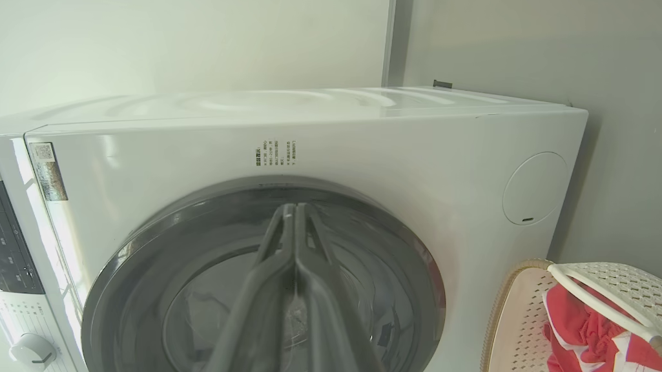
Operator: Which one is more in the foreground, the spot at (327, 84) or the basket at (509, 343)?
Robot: the basket at (509, 343)
